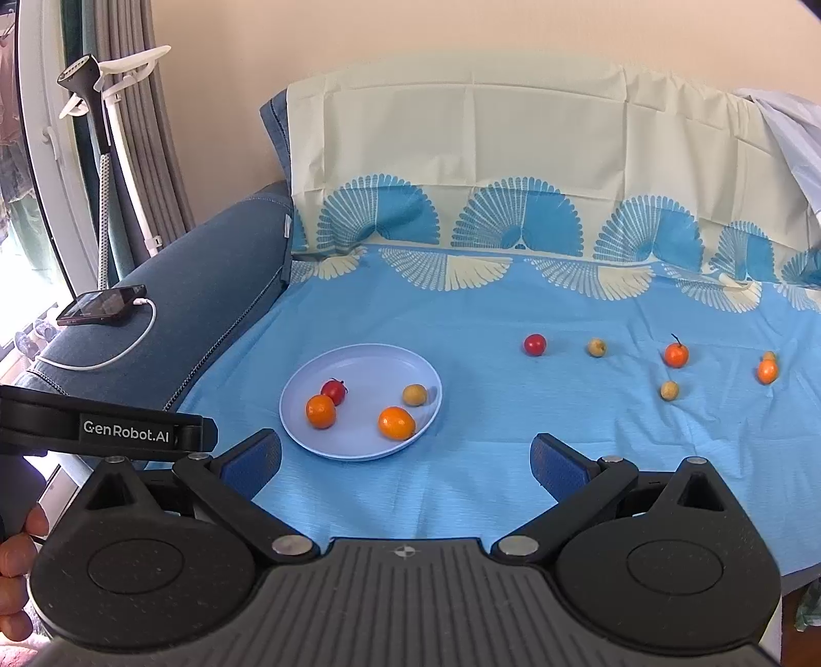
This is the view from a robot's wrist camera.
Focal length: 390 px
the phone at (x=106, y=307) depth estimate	38.7 centimeters
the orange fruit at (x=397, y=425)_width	4.2 centimeters
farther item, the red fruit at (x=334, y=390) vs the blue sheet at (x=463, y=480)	the red fruit
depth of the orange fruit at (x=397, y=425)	40.6 centimeters
